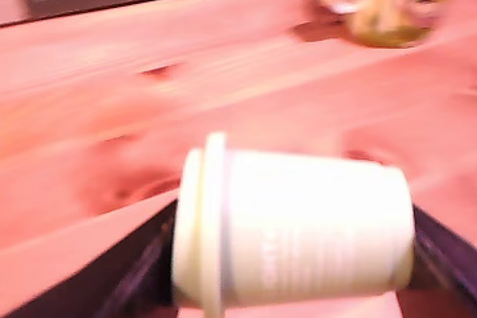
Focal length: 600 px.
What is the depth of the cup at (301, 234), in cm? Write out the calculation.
True span ≈ 4.2 cm
Edges: (175, 227), (412, 241)
Span in pixels = sqrt((412 - 175)^2 + (241 - 227)^2) = 237 px
Depth = focal length * true span / span in pixels = 600 * 4.2 / 237 = 10.6 cm
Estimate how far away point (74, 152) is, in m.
0.329
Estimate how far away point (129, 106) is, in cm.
36.2
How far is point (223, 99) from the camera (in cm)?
37.7
